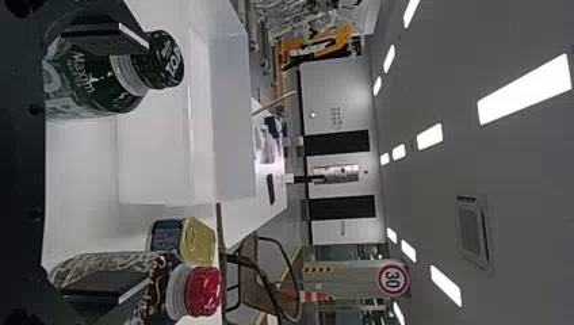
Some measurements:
### The bin near (160, 159) is how far from the camera, in mm?
307 mm

### The bin near (160, 159) from pixel (67, 60), distance, in mm?
141 mm

### quick check: pixel (68, 53) or pixel (243, 94) closer to cam?
pixel (68, 53)

